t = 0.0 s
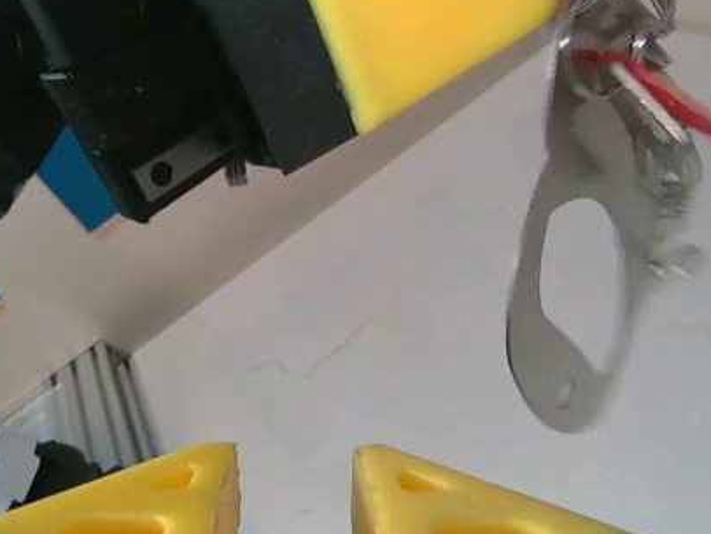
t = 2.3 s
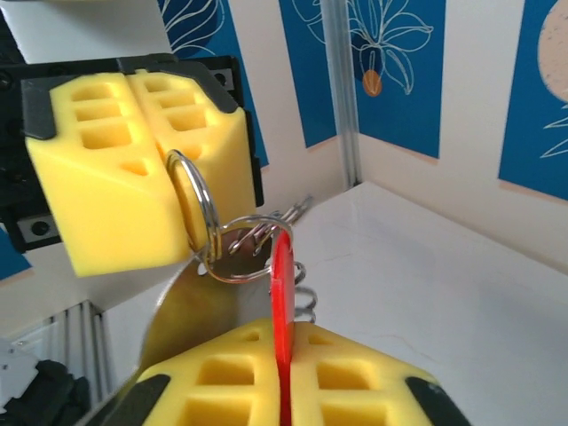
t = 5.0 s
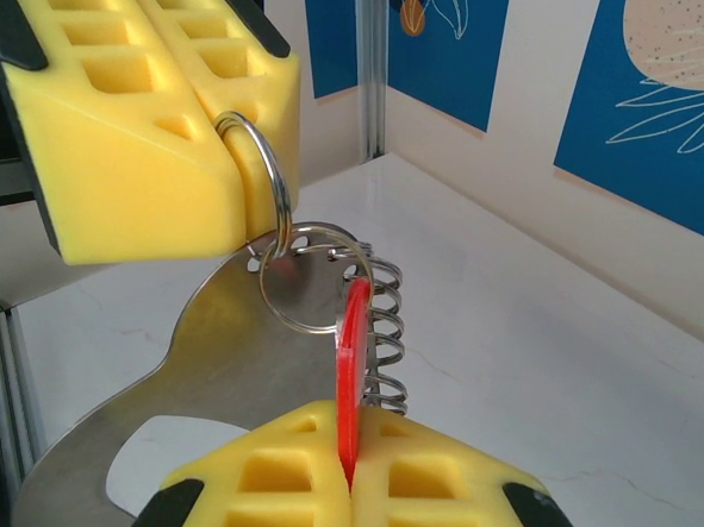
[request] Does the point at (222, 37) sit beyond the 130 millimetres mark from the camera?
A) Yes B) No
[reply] B) No
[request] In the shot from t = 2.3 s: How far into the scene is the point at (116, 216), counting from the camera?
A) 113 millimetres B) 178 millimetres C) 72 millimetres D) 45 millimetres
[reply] C) 72 millimetres
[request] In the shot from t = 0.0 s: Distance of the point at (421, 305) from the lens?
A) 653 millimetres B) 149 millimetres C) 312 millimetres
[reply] A) 653 millimetres
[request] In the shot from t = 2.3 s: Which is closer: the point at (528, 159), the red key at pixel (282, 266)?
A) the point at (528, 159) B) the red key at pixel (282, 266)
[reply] B) the red key at pixel (282, 266)
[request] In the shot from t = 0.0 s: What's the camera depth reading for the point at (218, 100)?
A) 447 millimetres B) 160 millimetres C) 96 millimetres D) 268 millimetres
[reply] B) 160 millimetres
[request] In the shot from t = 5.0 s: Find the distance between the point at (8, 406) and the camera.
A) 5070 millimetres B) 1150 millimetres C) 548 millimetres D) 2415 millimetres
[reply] C) 548 millimetres
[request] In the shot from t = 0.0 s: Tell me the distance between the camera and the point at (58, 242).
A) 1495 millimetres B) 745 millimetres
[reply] B) 745 millimetres
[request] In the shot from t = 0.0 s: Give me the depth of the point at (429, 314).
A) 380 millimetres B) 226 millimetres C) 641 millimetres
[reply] C) 641 millimetres
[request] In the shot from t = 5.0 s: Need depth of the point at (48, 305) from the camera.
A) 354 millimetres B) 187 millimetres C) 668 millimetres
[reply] C) 668 millimetres
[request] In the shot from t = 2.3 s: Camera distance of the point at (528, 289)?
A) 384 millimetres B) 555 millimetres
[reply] B) 555 millimetres
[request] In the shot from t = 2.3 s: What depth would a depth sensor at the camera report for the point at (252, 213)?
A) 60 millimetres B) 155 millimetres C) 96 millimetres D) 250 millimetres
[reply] C) 96 millimetres
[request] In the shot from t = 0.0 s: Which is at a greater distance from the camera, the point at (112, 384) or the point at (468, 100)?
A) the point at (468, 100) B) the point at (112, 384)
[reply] A) the point at (468, 100)
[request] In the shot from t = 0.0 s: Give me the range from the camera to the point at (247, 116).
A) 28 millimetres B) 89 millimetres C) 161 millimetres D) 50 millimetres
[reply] C) 161 millimetres
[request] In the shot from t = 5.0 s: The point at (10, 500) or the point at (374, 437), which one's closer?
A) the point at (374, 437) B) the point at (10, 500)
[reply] A) the point at (374, 437)
